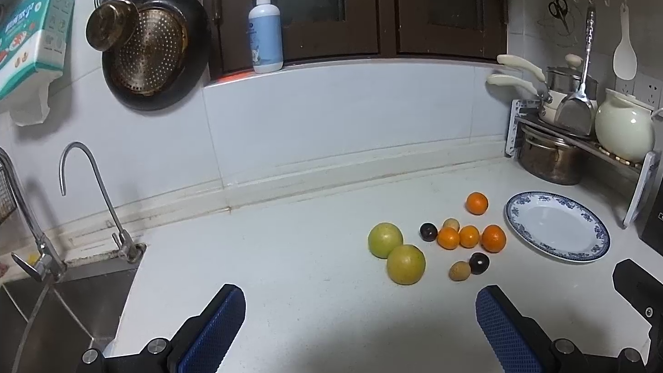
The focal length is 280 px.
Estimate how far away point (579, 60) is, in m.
0.442
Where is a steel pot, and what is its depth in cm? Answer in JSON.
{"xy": [547, 157], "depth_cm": 54.7}
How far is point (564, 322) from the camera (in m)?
0.255
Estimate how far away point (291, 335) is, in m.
0.281
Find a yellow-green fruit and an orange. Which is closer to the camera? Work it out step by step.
Yellow-green fruit: at (405, 263), depth ~ 32.4 cm
Orange: at (494, 238), depth ~ 36.6 cm
Compare the depths: 32.4 < 36.6
Answer: yellow-green fruit
